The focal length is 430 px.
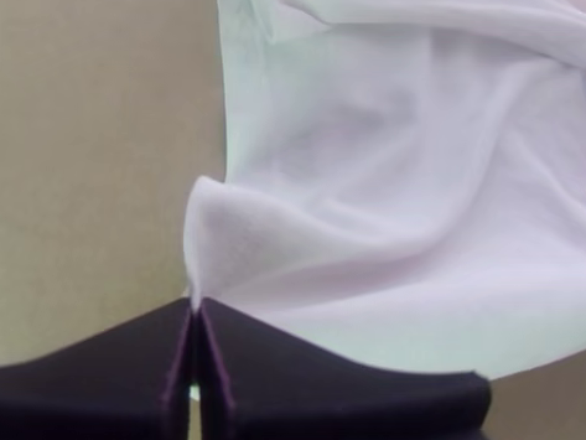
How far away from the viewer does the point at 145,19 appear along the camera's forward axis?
0.708 feet

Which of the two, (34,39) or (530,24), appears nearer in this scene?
(34,39)

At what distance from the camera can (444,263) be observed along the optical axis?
23.5 cm

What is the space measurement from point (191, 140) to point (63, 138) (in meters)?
0.067

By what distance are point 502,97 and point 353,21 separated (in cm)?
12.6

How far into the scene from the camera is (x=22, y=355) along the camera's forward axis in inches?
6.75

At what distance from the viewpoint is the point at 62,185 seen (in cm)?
19.0

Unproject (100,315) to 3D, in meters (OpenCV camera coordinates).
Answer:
(-0.091, 0.048, 0.188)

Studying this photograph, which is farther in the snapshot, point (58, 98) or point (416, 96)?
point (416, 96)

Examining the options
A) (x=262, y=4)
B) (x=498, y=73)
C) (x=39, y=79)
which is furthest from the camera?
(x=498, y=73)

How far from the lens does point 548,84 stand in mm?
313

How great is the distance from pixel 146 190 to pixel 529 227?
0.249 metres

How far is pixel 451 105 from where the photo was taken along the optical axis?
0.261 m

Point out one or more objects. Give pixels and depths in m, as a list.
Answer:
- t-shirt [421, 176]: 0.237 m

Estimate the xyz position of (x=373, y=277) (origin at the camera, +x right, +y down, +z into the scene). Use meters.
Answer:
(0.041, 0.028, 0.213)

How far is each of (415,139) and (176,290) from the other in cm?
15.8

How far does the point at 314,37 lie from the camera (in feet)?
0.791

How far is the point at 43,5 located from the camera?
197 mm
